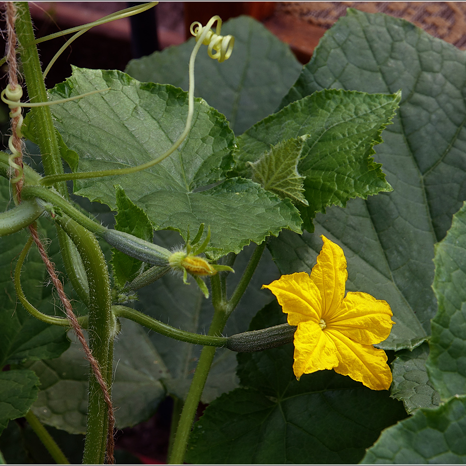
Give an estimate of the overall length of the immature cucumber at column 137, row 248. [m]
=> 0.022m
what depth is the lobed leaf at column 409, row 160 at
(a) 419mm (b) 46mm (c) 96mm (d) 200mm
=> a
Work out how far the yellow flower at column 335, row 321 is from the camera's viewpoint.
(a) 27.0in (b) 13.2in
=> b
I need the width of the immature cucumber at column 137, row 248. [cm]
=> 0.6cm
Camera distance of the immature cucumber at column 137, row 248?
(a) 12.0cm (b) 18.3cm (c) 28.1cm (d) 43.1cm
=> c
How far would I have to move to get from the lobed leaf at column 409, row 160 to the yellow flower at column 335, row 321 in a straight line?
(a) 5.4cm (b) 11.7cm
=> b
